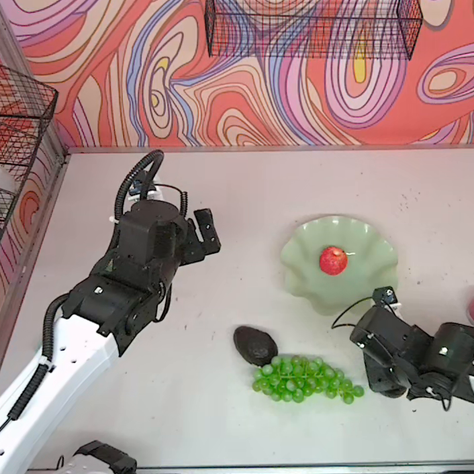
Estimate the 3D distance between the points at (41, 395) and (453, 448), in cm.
66.7
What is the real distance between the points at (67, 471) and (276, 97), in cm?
85.1
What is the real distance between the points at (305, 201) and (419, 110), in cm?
36.9
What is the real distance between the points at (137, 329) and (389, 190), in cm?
76.8
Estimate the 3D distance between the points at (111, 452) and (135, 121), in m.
0.77
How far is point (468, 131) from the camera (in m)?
1.26
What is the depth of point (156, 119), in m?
1.21
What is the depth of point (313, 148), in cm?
127.7
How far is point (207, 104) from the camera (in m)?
1.18
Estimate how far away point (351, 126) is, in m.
1.24
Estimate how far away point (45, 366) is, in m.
0.47
